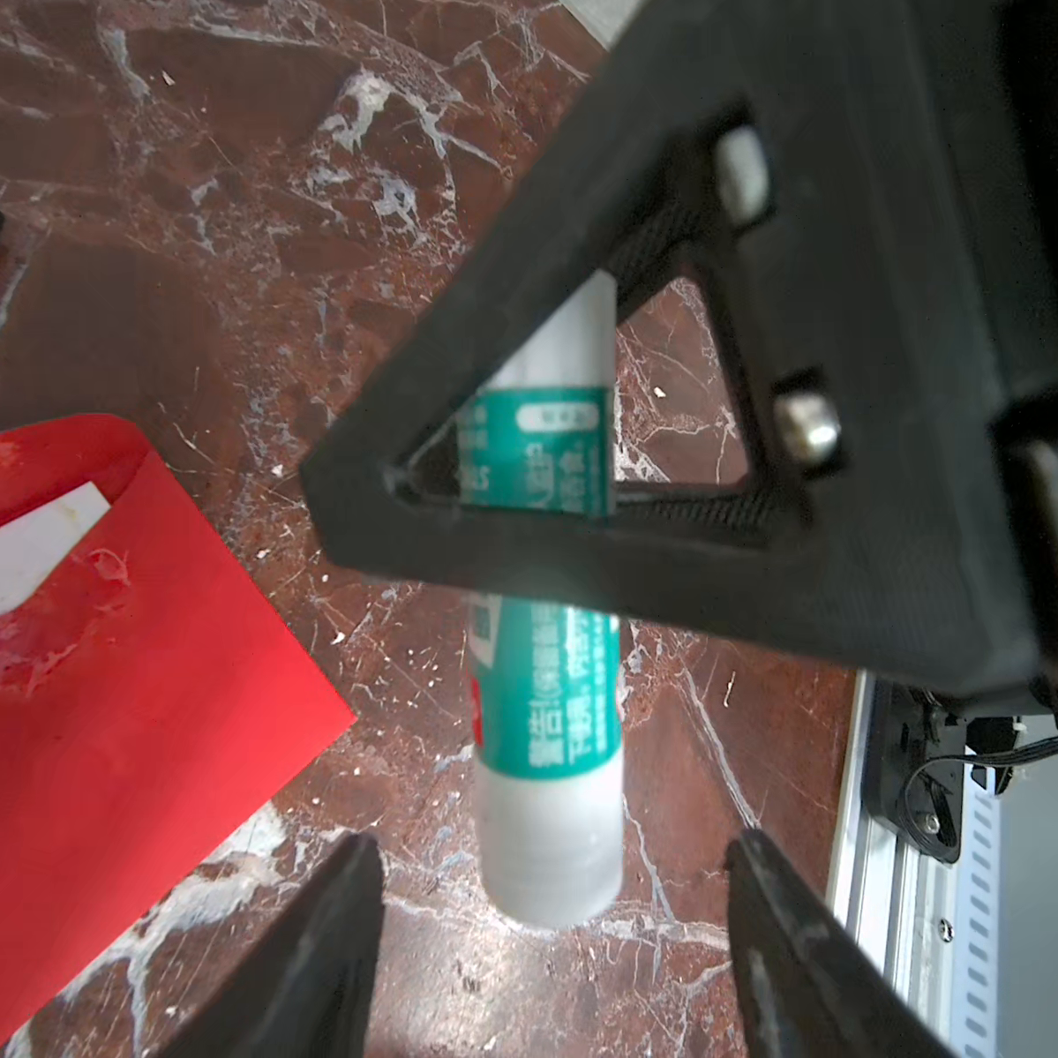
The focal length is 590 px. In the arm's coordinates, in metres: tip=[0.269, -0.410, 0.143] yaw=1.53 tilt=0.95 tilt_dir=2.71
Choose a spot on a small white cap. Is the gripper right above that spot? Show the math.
Small white cap: pixel (551, 824)
Going straight down, the gripper lands at: (555, 861)
Offset right in the image ≈ -0.007 m
Offset up in the image ≈ 0.007 m
Image right, in the arm's axes = (cos(yaw), sin(yaw)) = (cos(1.53), sin(1.53)) = (0.041, 0.999)
Image up, in the arm's axes = (-sin(yaw), cos(yaw)) = (-0.999, 0.041)
Move = offset right × image right + offset up × image up = -0.007 × (0.041, 0.999) + 0.007 × (-0.999, 0.041) = (-0.007, -0.007) m
Target = tip + move = (0.269, -0.410) + (-0.007, -0.007) = (0.262, -0.417) m
Length of the move = √((-0.007)² + (-0.007)²) = 0.010 m
Lined up (within 0.02 m)? 0.010 < 0.02, so yes
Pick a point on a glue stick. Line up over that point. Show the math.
Glue stick: pixel (538, 420)
Going straight down, the gripper lands at: (555, 861)
Offset right in the image ≈ -0.021 m
Offset up in the image ≈ 0.052 m
Image right, in the arm's axes = (cos(yaw), sin(yaw)) = (cos(1.53), sin(1.53)) = (0.041, 0.999)
Image up, in the arm's axes = (-sin(yaw), cos(yaw)) = (-0.999, 0.041)
Move = offset right × image right + offset up × image up = -0.021 × (0.041, 0.999) + 0.052 × (-0.999, 0.041) = (-0.053, -0.019) m
Target = tip + move = (0.269, -0.410) + (-0.053, -0.019) = (0.216, -0.429) m
Length of the move = √((-0.053)² + (-0.019)²) = 0.056 m
Already lined up (within 0.02 m)? 0.056 ≥ 0.02, so no
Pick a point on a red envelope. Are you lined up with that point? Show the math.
Red envelope: pixel (21, 765)
Going straight down, the gripper lands at: (555, 861)
Offset right in the image ≈ -0.098 m
Offset up in the image ≈ 0.015 m
Image right, in the arm's axes = (cos(yaw), sin(yaw)) = (cos(1.53), sin(1.53)) = (0.041, 0.999)
Image up, in the arm's axes = (-sin(yaw), cos(yaw)) = (-0.999, 0.041)
Move = offset right × image right + offset up × image up = -0.098 × (0.041, 0.999) + 0.015 × (-0.999, 0.041) = (-0.019, -0.097) m
Target = tip + move = (0.269, -0.410) + (-0.019, -0.097) = (0.250, -0.507) m
Length of the move = √((-0.019)² + (-0.097)²) = 0.099 m
Lined up (within 0.02 m)? 0.099 ≥ 0.02, so no
